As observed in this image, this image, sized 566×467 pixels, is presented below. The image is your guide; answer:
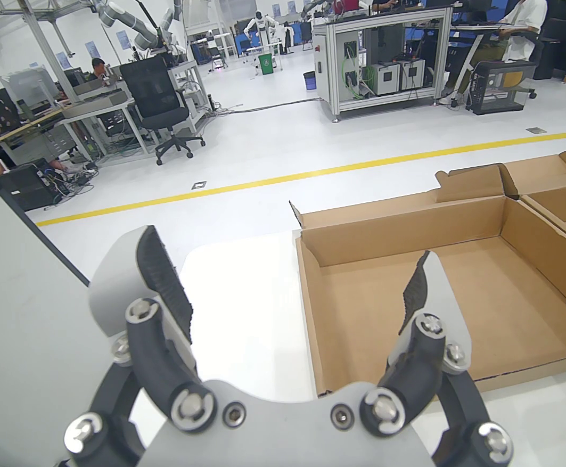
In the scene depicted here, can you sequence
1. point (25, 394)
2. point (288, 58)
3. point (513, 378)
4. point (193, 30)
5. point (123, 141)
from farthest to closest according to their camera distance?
point (288, 58) → point (193, 30) → point (123, 141) → point (25, 394) → point (513, 378)

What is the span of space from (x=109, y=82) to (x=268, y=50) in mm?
3746

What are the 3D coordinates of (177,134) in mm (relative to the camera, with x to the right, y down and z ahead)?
(-1382, -1285, 3322)

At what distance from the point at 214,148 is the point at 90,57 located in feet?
10.235

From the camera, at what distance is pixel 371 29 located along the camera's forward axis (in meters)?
2.787

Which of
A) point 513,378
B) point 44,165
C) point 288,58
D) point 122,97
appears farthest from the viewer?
point 288,58

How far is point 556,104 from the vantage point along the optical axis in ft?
7.898

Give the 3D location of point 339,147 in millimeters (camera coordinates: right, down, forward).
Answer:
(541, -818, 2411)

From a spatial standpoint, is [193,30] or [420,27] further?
[193,30]

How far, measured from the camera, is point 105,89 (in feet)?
11.190

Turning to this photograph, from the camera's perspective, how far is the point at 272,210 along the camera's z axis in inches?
72.93

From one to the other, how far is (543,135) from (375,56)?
1.912 metres

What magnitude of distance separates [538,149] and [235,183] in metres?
2.460

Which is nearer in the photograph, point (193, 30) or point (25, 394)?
point (25, 394)

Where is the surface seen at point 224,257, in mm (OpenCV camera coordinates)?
(-107, 44, 469)

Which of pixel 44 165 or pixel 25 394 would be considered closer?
pixel 25 394

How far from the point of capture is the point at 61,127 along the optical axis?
341.6cm

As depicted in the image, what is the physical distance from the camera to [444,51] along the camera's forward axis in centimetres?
255.9

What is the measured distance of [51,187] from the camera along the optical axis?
2699mm

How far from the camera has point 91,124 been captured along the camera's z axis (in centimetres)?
346.7

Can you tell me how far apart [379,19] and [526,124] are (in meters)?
1.694

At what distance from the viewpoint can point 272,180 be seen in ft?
7.130

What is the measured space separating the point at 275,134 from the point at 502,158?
7.101 feet
